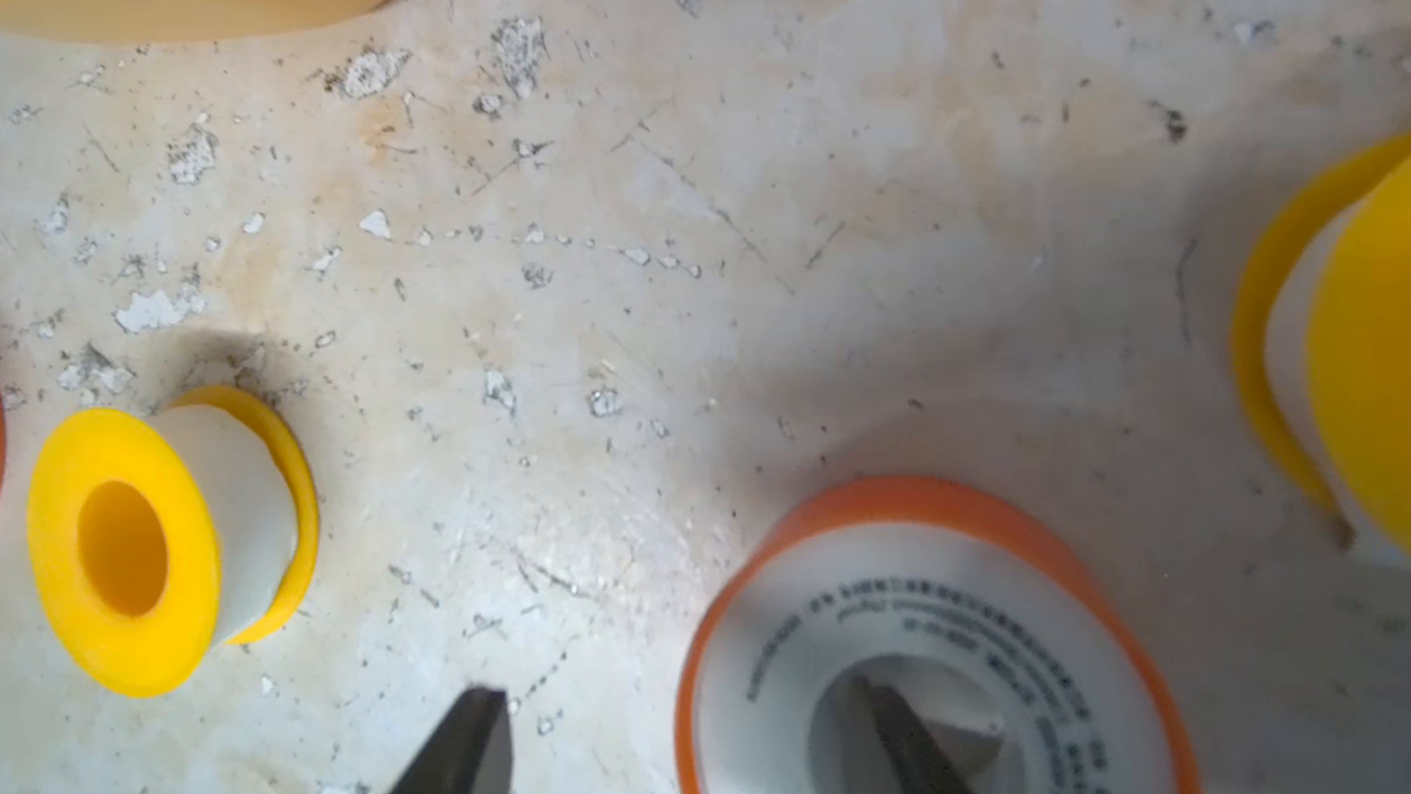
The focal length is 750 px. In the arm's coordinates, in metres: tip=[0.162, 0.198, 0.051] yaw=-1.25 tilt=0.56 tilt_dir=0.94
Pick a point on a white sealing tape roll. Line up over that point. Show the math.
White sealing tape roll: at (907, 585)
Where the gripper would land: (679, 681)
Error right in the picture ≈ 0.031 m
Error up in the picture ≈ 0.016 m
Picture right, in the arm's axes = (cos(yaw), sin(yaw)) = (cos(-1.25), sin(-1.25)) = (0.315, -0.949)
Picture up, in the arm's axes = (-sin(yaw), cos(yaw)) = (0.949, 0.315)
Move = error right * picture right + error up * picture up = 0.031 * (0.315, -0.949) + 0.016 * (0.949, 0.315) = (0.025, -0.024) m
Target = tip + move = (0.162, 0.198) + (0.025, -0.024) = (0.187, 0.174) m
Distance to move = sqrt(0.025^2 + (-0.024)^2) = 0.035 m
Lined up to begin with (within 0.02 m)? 0.035 >= 0.02, so no
